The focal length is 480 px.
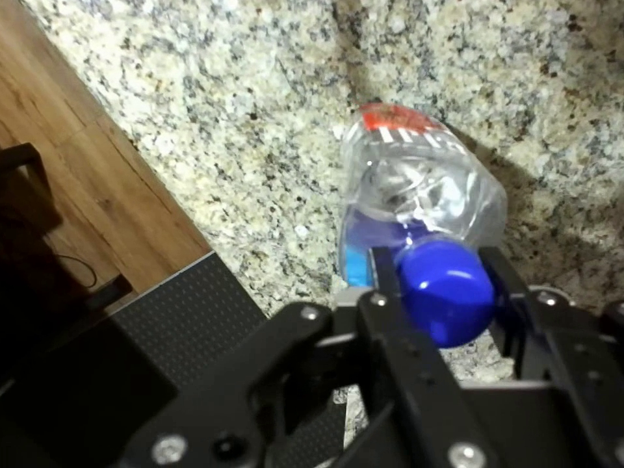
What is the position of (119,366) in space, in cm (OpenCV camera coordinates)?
(-57.5, 40.0, 148.7)

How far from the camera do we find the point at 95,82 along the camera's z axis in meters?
0.313

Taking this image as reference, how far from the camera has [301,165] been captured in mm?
315

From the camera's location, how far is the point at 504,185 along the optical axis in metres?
0.302

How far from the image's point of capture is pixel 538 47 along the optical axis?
270 millimetres

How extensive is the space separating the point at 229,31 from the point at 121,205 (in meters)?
1.103

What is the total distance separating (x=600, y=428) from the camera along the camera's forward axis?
71 mm

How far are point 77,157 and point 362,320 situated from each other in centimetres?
131.4

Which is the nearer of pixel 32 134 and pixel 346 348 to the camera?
pixel 346 348

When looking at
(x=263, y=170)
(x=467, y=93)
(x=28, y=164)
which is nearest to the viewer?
(x=467, y=93)

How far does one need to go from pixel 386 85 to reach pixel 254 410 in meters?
0.241

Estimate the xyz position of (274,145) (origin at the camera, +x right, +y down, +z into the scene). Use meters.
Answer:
(-0.024, -0.058, 0.313)

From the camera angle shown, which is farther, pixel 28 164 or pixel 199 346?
pixel 199 346

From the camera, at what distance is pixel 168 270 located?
4.444ft

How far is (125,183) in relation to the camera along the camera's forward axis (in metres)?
1.274

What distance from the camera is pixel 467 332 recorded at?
13.8 centimetres

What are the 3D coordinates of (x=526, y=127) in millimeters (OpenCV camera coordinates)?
(134, -66, 287)

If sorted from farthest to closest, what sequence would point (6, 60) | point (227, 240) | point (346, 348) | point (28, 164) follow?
1. point (28, 164)
2. point (6, 60)
3. point (227, 240)
4. point (346, 348)

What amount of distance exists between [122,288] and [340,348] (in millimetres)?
1385

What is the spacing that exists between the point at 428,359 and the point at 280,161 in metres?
0.238

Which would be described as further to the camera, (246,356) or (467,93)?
(467,93)

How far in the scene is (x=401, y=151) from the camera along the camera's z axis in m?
0.180

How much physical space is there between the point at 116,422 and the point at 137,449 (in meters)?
1.695
